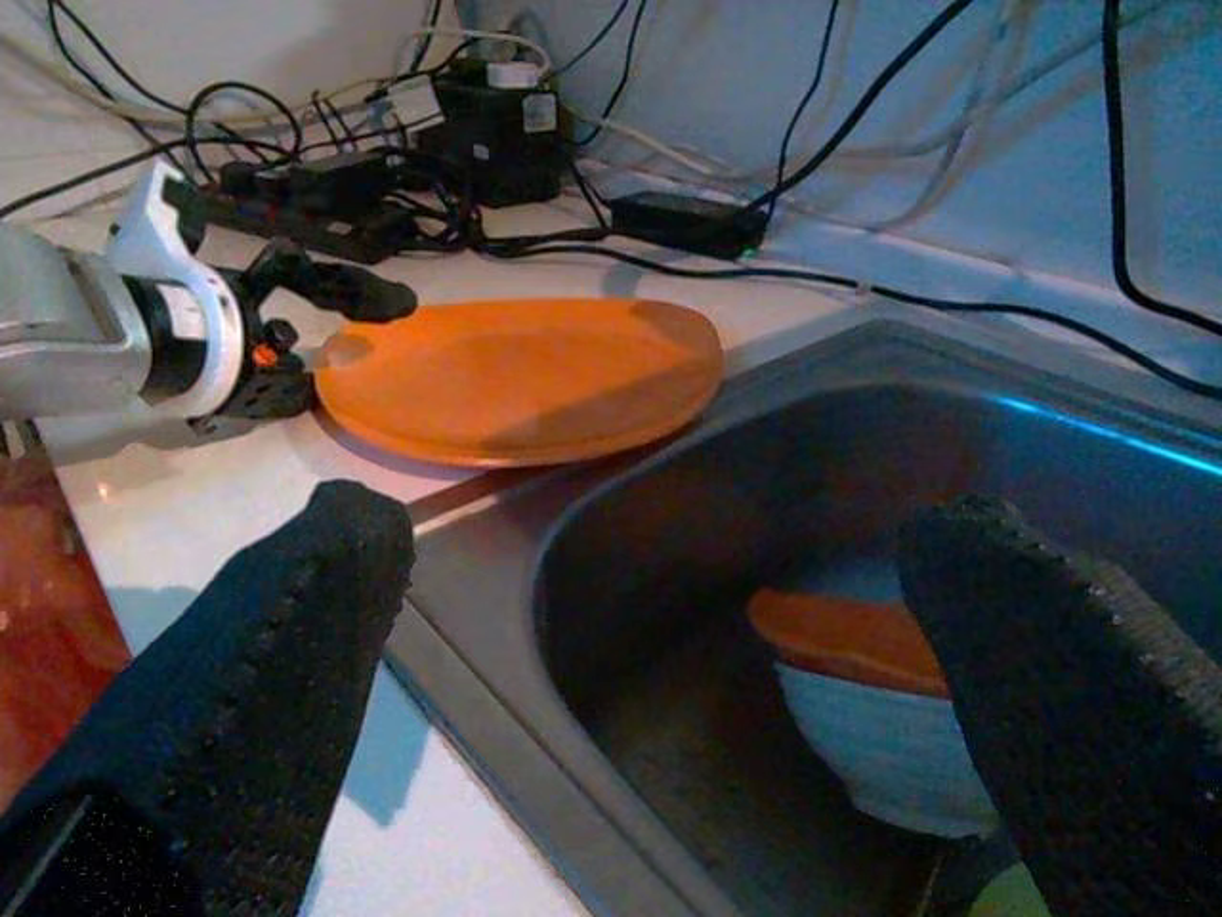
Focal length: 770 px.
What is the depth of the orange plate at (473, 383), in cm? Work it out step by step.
Physical size: about 22.0 cm
Endpoints: (317, 387), (720, 379)
Size in pixels = sqrt((720 - 317)^2 + (387 - 379)^2) = 403 px
Distance from the camera = focal length * physical size / size in pixels = 770 * 22.0 / 403 = 42.0 cm
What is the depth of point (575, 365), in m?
0.452
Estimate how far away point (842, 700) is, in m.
0.378
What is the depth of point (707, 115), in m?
0.670
